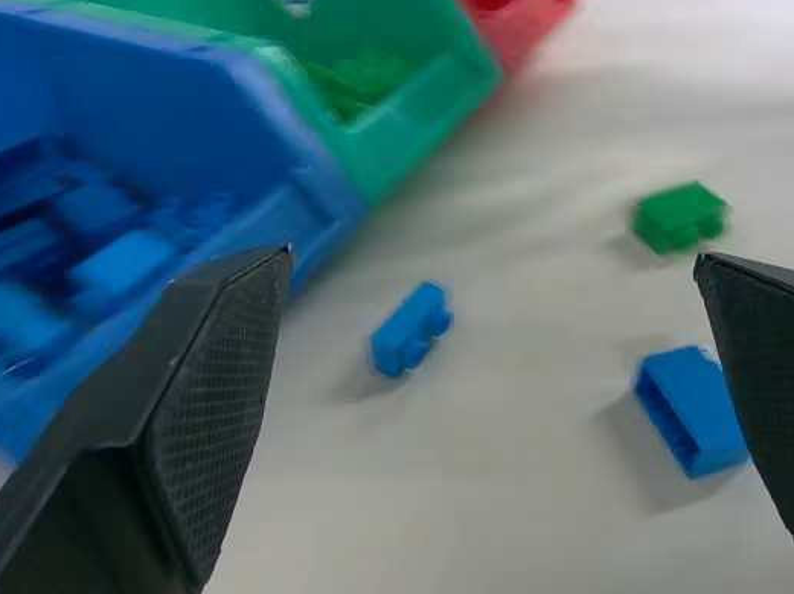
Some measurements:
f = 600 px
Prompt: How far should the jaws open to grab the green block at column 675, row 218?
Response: 37 mm

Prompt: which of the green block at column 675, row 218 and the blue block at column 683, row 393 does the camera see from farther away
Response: the green block

